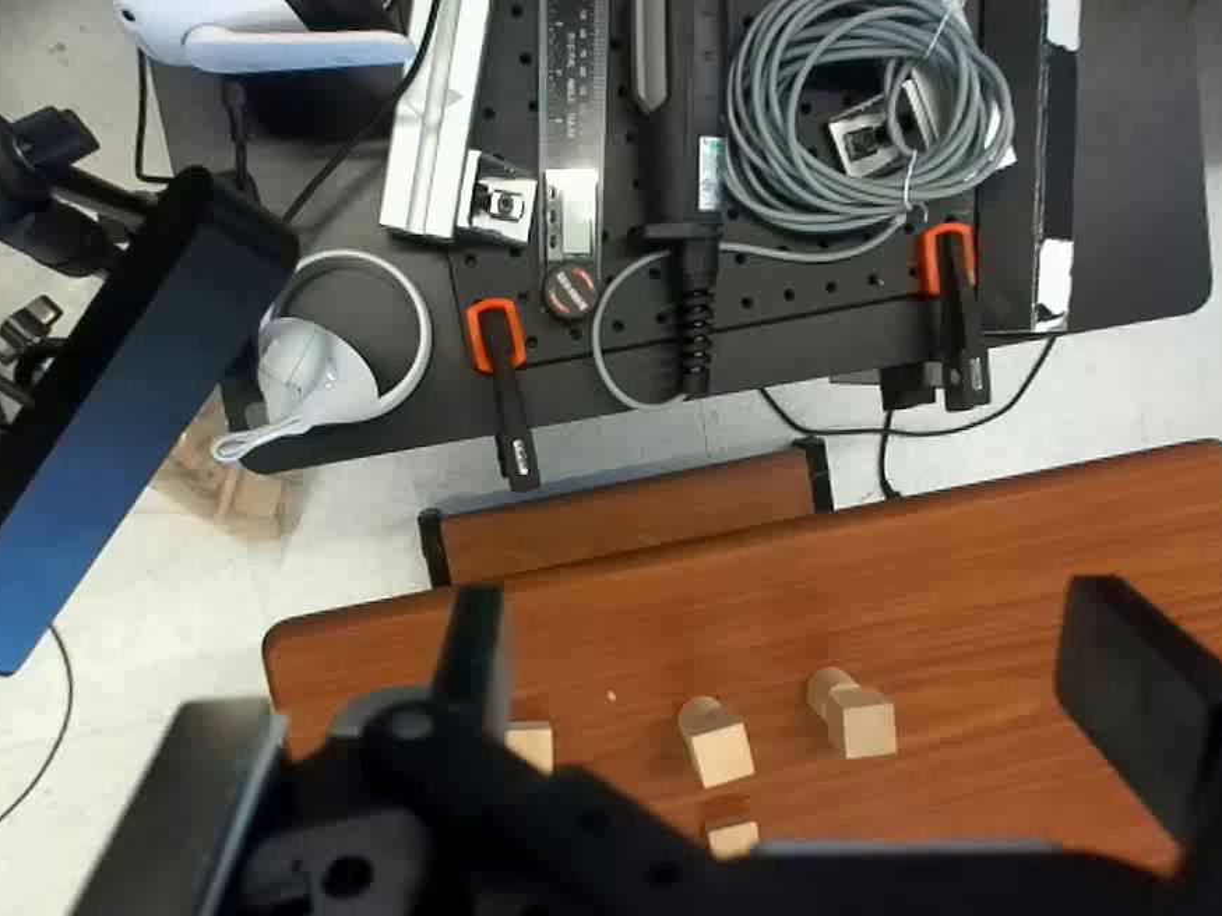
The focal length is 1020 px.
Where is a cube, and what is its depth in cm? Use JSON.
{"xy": [867, 728], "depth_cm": 56.9}
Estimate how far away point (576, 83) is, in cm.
55.7
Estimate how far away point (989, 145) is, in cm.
57.5
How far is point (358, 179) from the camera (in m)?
0.561
